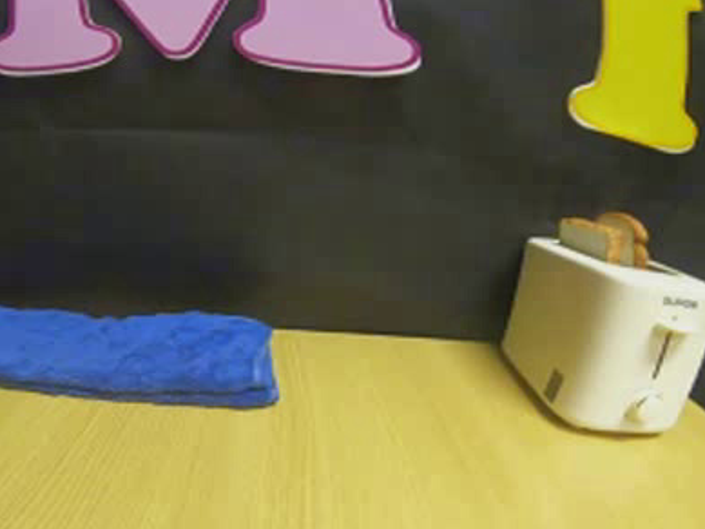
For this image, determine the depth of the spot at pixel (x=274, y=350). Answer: 52.9 centimetres.
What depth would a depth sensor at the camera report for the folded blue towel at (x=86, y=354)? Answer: 42.9 centimetres.
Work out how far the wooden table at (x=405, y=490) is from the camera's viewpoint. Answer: 32.9 centimetres.
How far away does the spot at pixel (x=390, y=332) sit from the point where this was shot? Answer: 62.3 centimetres.
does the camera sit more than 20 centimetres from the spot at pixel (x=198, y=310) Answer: Yes.
